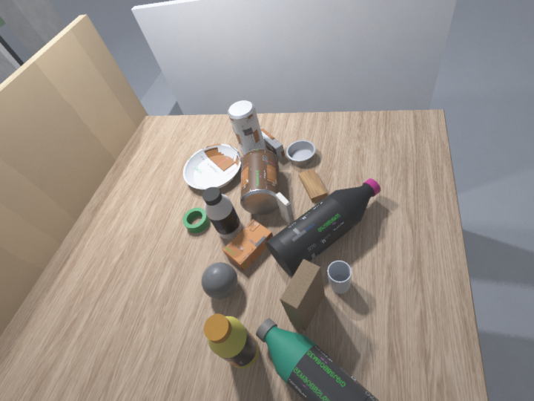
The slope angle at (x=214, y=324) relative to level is 0 deg.
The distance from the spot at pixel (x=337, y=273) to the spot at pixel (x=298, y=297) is 127 millimeters.
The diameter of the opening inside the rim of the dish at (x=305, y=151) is 54 millimeters.
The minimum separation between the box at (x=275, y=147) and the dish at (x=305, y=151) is 8 millimeters.
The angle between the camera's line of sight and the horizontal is 51 deg.
